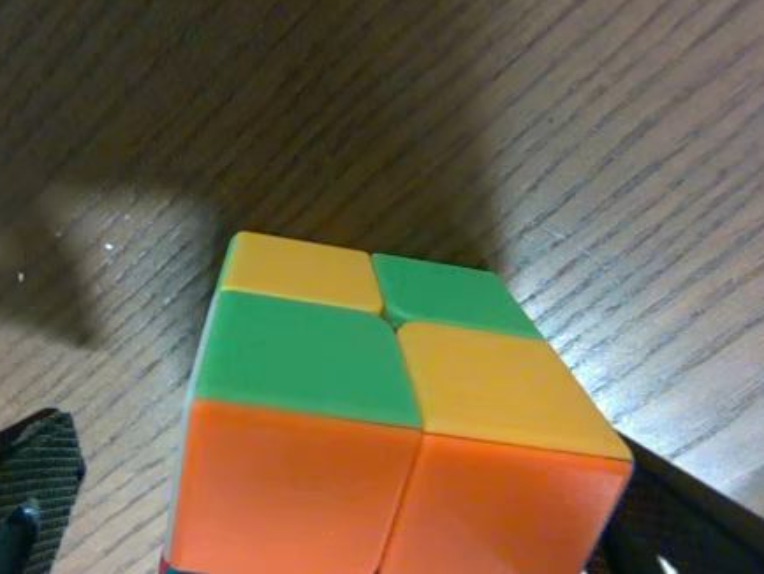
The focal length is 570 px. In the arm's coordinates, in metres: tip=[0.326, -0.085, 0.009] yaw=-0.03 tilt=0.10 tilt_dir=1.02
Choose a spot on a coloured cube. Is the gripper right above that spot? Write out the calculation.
Coloured cube: at (411, 449)
Spot straight below the gripper: (311, 387)
Error right in the image ≈ 0.009 m
Error up in the image ≈ 0.026 m (measured in the arm's xy plane; from this camera angle, the point appears below the landing spot)
Image right, in the arm's axes = (cos(yaw), sin(yaw)) = (cos(-0.03), sin(-0.03)) = (1.000, -0.030)
Image up, in the arm's axes = (-sin(yaw), cos(yaw)) = (0.030, 1.000)
Move = error right × image right + error up × image up = 0.009 × (1.000, -0.030) + 0.026 × (0.030, 1.000) = (0.010, 0.026) m
Target = tip + move = (0.326, -0.085) + (0.010, 0.026) = (0.336, -0.059) m
Distance to move = √(0.010² + 0.026²) = 0.028 m
Lined up (within 0.02 m)? 0.028 ≥ 0.02, so no
